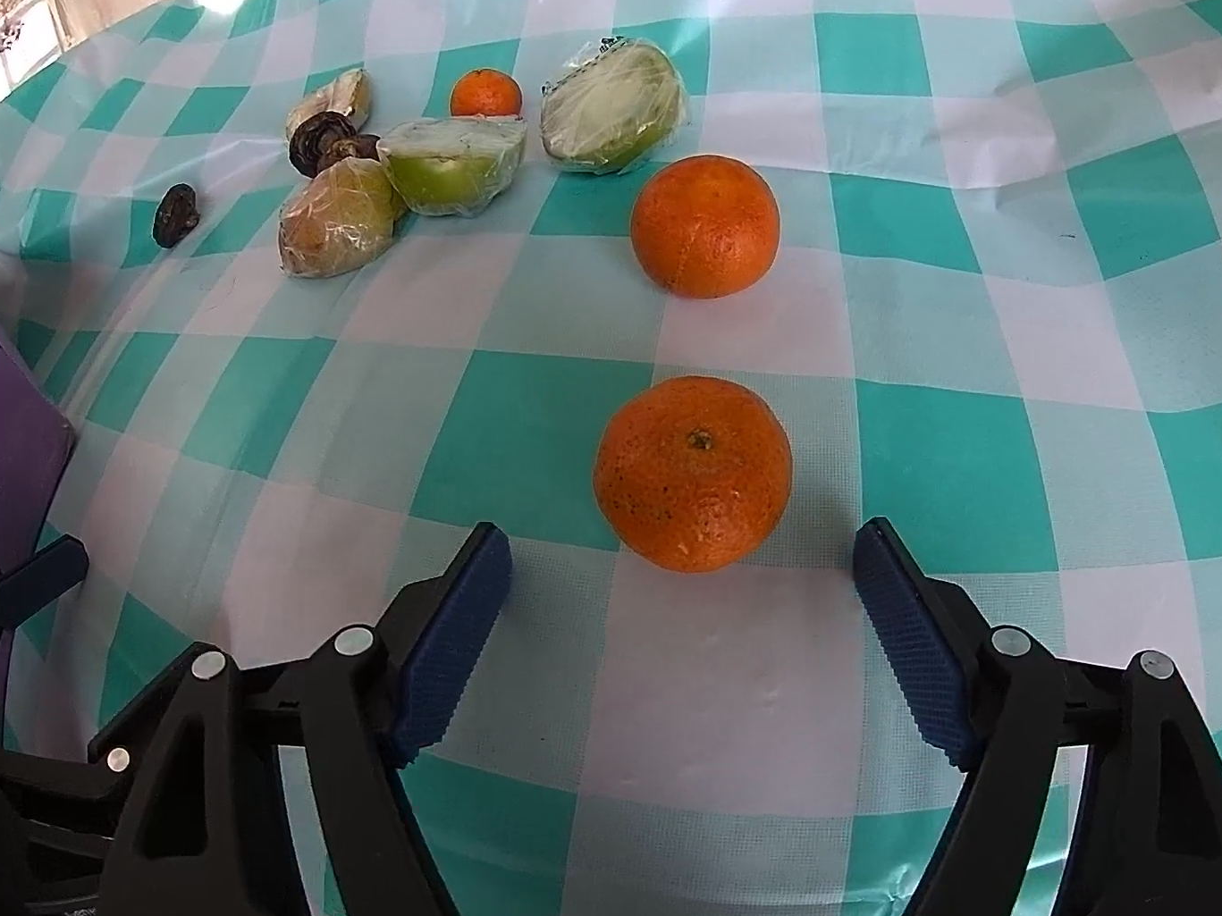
How broad is the small orange at column 694, row 458? Give it in m. Roughly is fine. Just the number. -> 0.04
What's the distance between the cloth at column 1071, row 320 and the small orange at column 694, row 458? Give it in m. Roughly is fine. Just the number. -> 0.16
Tell me which of the small orange at column 694, row 458 and the cloth at column 1071, row 320 sits nearer to the lens. -> small orange
